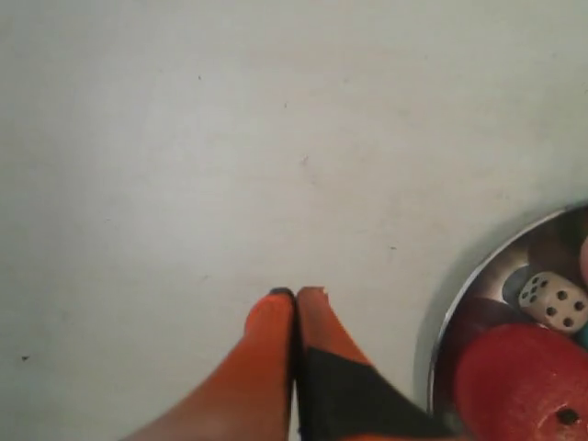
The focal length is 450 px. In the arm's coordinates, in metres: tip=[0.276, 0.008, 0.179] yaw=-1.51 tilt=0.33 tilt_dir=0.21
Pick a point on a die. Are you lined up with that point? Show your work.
Die: at (553, 300)
Spot straight below the gripper: (308, 237)
Gap right in the picture ~ 0.146 m
Gap up in the picture ~ -0.032 m
Picture right, in the arm's axes = (cos(yaw), sin(yaw)) = (cos(-1.51), sin(-1.51)) = (0.061, -0.998)
Picture up, in the arm's axes = (-sin(yaw), cos(yaw)) = (0.998, 0.061)
Move = gap right * picture right + gap up * picture up = 0.146 * (0.061, -0.998) + (-0.032) * (0.998, 0.061) = (-0.023, -0.148) m
Target = tip + move = (0.276, 0.008) + (-0.023, -0.148) = (0.253, -0.140) m
Distance to move = sqrt((-0.023)**2 + (-0.148)**2) = 0.150 m
Lined up (within 0.02 m)? 0.150 >= 0.02, so no
